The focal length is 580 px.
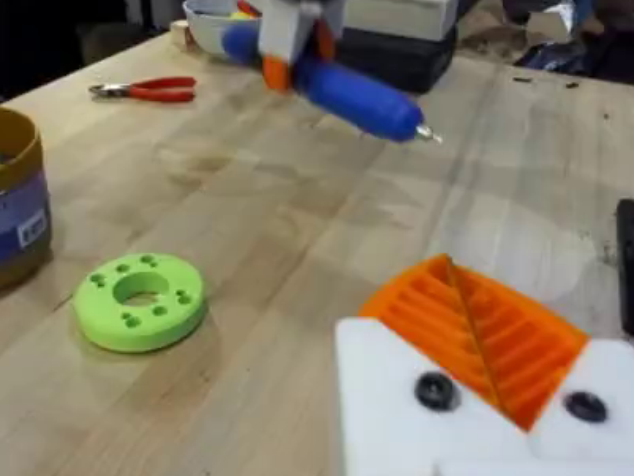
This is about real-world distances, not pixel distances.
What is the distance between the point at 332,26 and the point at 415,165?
197 millimetres

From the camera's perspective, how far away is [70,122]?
2.186 feet

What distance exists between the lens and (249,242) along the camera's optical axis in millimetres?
487

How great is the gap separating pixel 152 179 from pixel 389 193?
234mm

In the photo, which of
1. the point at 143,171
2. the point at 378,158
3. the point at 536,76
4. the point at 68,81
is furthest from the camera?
the point at 536,76

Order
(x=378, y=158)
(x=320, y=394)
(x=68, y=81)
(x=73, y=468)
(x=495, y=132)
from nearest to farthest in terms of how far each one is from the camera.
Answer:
(x=73, y=468)
(x=320, y=394)
(x=378, y=158)
(x=495, y=132)
(x=68, y=81)

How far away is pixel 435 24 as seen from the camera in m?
0.792

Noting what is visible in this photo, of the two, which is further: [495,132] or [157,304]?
[495,132]

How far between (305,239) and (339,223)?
3.9 cm

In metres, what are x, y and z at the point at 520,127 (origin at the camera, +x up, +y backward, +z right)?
(0.137, -0.722, 0.253)

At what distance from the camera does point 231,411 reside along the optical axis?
343 mm

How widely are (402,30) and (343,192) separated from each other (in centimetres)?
35.5

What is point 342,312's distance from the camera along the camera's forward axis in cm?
42.3

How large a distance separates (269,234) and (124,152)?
0.709 feet

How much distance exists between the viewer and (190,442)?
1.067ft

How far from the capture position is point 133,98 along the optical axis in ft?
2.409

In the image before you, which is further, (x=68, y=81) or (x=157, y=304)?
(x=68, y=81)

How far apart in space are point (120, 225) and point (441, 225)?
285 mm

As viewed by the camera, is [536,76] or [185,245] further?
[536,76]

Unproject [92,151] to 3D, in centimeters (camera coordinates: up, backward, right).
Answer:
(9.2, -60.9, -23.8)

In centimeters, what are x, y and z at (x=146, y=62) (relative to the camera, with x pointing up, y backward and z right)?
(25.6, -84.5, -25.0)

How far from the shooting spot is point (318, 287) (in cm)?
44.5

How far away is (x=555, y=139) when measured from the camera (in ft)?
2.286
